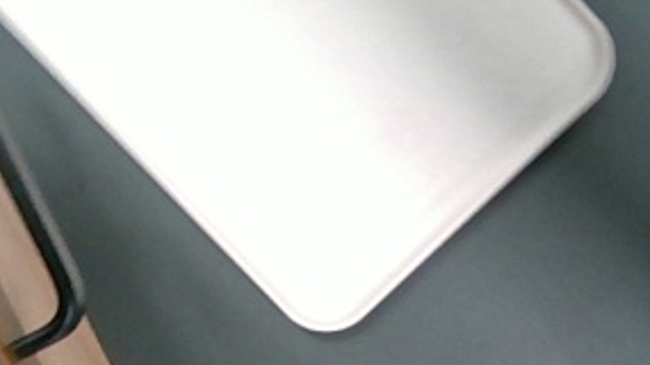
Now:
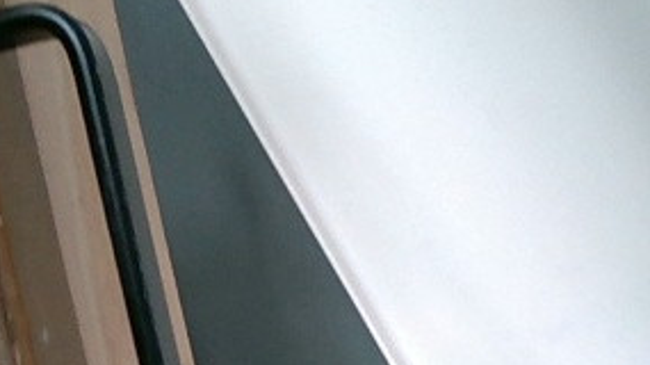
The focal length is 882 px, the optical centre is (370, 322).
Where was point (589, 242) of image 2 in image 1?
[340, 92]
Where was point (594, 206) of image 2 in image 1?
[337, 62]
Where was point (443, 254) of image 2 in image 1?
[227, 128]
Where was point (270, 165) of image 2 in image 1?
[64, 86]
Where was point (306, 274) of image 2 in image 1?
[117, 172]
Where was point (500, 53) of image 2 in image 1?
out of view
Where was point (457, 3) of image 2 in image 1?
out of view
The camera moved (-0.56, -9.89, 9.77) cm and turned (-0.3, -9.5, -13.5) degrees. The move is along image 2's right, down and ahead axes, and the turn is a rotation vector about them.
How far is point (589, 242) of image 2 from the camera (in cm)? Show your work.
Same point in image 1: (340, 92)
Lens distortion: small
Corrected for the turn = (340, 92) rotated by (0.3, 9.5, 13.5) degrees = (542, 101)
Disparity in y = 101 − 242 = -141 px
Pixels from centre = 101 − 322 = -221 px
Depth = (focal length × move down − pixels from centre × move ahead) ÷ disparity = (882 × (-9.89) − (-221) × 9.77) ÷ (-141) = (-8722.98 − (-2159.17)) ÷ (-141) = -6563.81 ÷ (-141) = 46.6 cm
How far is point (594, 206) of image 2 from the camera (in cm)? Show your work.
Same point in image 1: (337, 62)
Lens distortion: small
Corrected for the turn = (337, 62) rotated by (0.3, 9.5, 13.5) degrees = (546, 70)
Disparity in y = 70 − 206 = -136 px
Pixels from centre = 70 − 322 = -252 px
Depth = (focal length × move down − pixels from centre × move ahead) ÷ disparity = (882 × (-9.89) − (-252) × 9.77) ÷ (-136) = (-8722.98 − (-2462.04)) ÷ (-136) = -6260.94 ÷ (-136) = 46.0 cm
